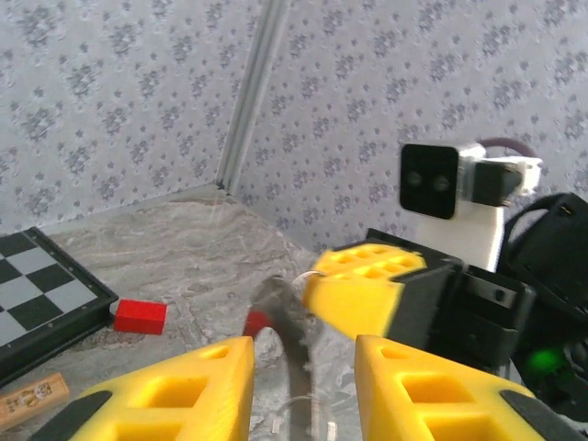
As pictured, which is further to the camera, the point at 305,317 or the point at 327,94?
the point at 327,94

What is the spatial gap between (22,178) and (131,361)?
0.322m

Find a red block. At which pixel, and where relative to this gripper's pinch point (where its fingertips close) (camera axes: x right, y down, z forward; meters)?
(140,316), offset (-0.204, 0.087, 0.367)

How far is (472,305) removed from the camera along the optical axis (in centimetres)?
19.2

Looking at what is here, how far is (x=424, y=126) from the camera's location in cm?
66.7

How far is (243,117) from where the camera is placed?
33.26 inches

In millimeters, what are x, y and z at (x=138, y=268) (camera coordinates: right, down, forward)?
(-253, 75, 566)

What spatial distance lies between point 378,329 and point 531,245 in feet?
0.469

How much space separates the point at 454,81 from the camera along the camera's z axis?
2.049 feet

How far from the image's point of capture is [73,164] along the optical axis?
581 mm

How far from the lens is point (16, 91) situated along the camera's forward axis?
463mm

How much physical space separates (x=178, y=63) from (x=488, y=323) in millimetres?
656

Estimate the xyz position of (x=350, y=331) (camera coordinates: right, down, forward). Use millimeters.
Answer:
(23, 49, 159)

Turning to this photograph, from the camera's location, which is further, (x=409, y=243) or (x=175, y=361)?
(x=409, y=243)

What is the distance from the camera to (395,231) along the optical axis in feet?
2.461

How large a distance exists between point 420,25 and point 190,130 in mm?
486

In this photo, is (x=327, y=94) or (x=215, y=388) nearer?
(x=215, y=388)

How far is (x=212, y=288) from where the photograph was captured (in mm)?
587
